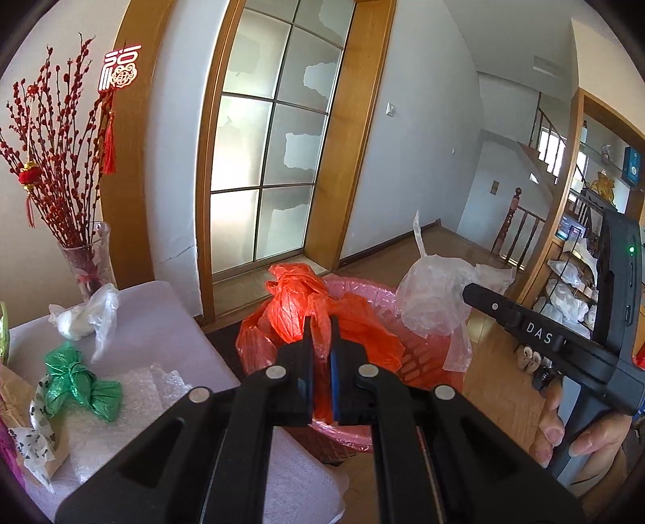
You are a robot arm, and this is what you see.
Along the viewing direction, how far away is the red basket near (x=423, y=363)?
Answer: roughly 14.2 inches
Judging from the image, how far is the red basket near (x=423, y=363) from the table near (x=161, y=323)?
Answer: roughly 15.7 inches
I want to know how far the table near (x=161, y=323) is from the camera.
Answer: roughly 10.6 inches
Could you estimate how far the orange bag near (x=298, y=306) is from the camera?
Answer: roughly 5.4 inches
Length of the straight line joining the point at (x=519, y=352) and the orange bag near (x=298, y=306)?
Answer: roughly 73.4 inches
So how far away from us is the point at (x=319, y=163) in this picture?
Answer: roughly 63.3 inches
If you stretched a string from the point at (x=254, y=412) straight to the point at (x=314, y=181), how long would it be?
Answer: roughly 68.0 inches
